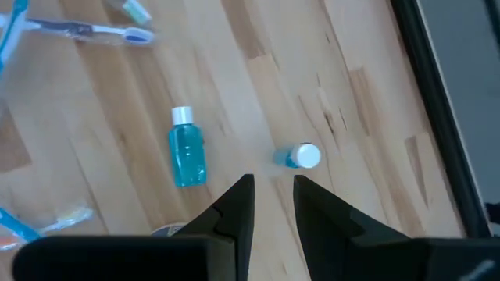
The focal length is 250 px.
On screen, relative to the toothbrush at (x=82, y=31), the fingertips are lower.
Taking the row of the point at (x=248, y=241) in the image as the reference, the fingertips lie above it.
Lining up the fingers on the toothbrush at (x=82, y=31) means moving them 20 centimeters to the left and 7 centimeters up.
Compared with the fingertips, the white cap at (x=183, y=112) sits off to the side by 9 centimeters to the left.
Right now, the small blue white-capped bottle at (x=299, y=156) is 13 centimeters from the gripper tips.
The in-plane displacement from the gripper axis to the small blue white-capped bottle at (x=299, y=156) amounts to 4 centimeters to the right and 4 centimeters down.
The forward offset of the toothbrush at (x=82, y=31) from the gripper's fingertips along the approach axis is 21 centimeters.
